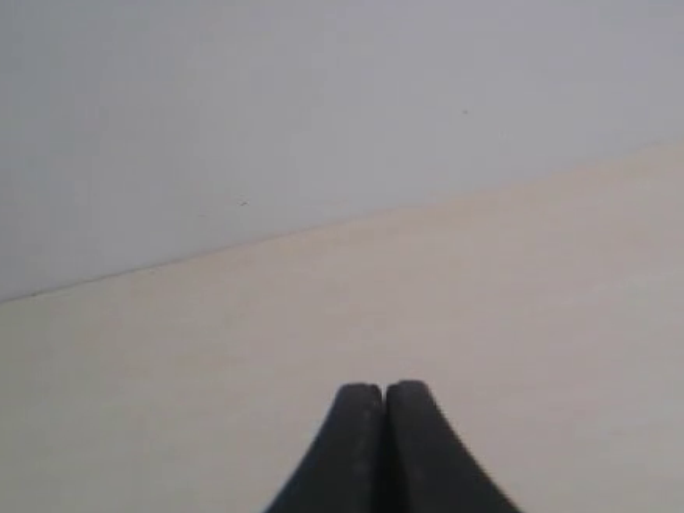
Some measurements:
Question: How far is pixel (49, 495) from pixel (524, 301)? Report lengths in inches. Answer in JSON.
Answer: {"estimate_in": 14.2}

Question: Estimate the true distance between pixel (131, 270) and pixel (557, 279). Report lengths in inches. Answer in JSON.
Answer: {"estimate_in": 15.6}

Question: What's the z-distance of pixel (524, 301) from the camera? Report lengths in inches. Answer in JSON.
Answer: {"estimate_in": 22.6}

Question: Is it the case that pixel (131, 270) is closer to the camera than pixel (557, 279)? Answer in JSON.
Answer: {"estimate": false}

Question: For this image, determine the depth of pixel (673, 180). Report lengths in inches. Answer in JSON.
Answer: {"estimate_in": 25.5}

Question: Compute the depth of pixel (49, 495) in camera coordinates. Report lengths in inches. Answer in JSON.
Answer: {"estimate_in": 21.2}

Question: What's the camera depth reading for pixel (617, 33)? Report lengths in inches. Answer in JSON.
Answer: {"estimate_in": 24.5}

